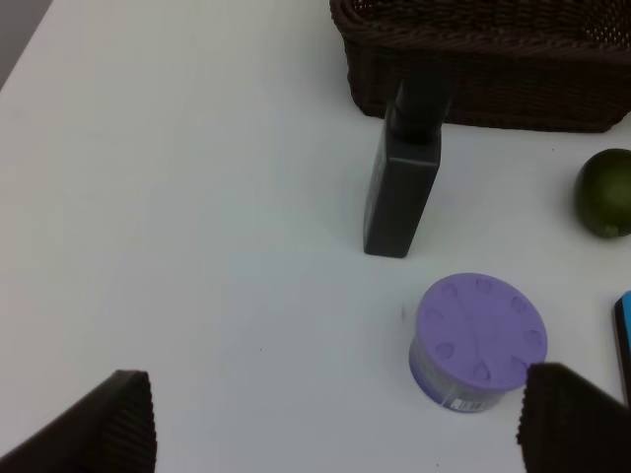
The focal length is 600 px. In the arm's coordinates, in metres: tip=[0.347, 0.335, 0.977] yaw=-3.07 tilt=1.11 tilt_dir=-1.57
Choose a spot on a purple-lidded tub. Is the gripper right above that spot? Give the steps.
Purple-lidded tub: pixel (478, 340)
Spot straight below the gripper: below the picture
Error right in the picture ≈ 0.114 m
Error up in the picture ≈ 0.121 m
Picture right, in the arm's axes = (cos(yaw), sin(yaw)) = (cos(-3.07), sin(-3.07)) = (-0.997, -0.072)
Picture up, in the arm's axes = (-sin(yaw), cos(yaw)) = (0.072, -0.997)
Move = error right × picture right + error up × picture up = 0.114 × (-0.997, -0.072) + 0.121 × (0.072, -0.997) = (-0.105, -0.129) m
Goal = tip + move = (0.347, 0.335) + (-0.105, -0.129) = (0.242, 0.206) m
Length of the move = √((-0.105)² + (-0.129)²) = 0.166 m
Lined up (within 0.02 m)? 0.166 ≥ 0.02, so no
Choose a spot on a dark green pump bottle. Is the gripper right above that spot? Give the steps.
Dark green pump bottle: pixel (403, 188)
Spot straight below the gripper: below the picture
Error right in the picture ≈ 0.071 m
Error up in the picture ≈ 0.208 m
Picture right, in the arm's axes = (cos(yaw), sin(yaw)) = (cos(-3.07), sin(-3.07)) = (-0.997, -0.072)
Picture up, in the arm's axes = (-sin(yaw), cos(yaw)) = (0.072, -0.997)
Move = error right × picture right + error up × picture up = 0.071 × (-0.997, -0.072) + 0.208 × (0.072, -0.997) = (-0.056, -0.212) m
Goal = tip + move = (0.347, 0.335) + (-0.056, -0.212) = (0.291, 0.123) m
Length of the move = √((-0.056)² + (-0.212)²) = 0.219 m
Lined up (within 0.02 m)? 0.219 ≥ 0.02, so no
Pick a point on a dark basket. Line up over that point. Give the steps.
Dark basket: pixel (493, 69)
Spot straight below the gripper: below the picture
Error right in the picture ≈ 0.153 m
Error up in the picture ≈ 0.339 m
Picture right, in the arm's axes = (cos(yaw), sin(yaw)) = (cos(-3.07), sin(-3.07)) = (-0.997, -0.072)
Picture up, in the arm's axes = (-sin(yaw), cos(yaw)) = (0.072, -0.997)
Move = error right × picture right + error up × picture up = 0.153 × (-0.997, -0.072) + 0.339 × (0.072, -0.997) = (-0.128, -0.349) m
Goal = tip + move = (0.347, 0.335) + (-0.128, -0.349) = (0.219, -0.014) m
Length of the move = √((-0.128)² + (-0.349)²) = 0.372 m
Lined up to begin with (within 0.02 m)? 0.372 ≥ 0.02, so no
